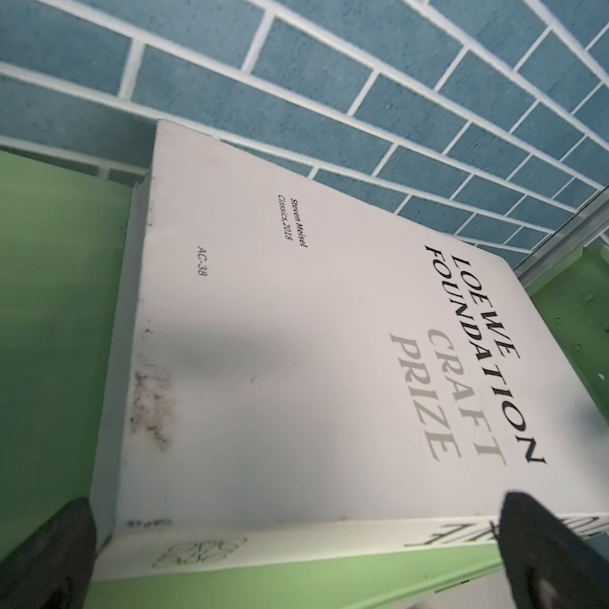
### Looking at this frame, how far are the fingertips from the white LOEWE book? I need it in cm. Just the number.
7.4

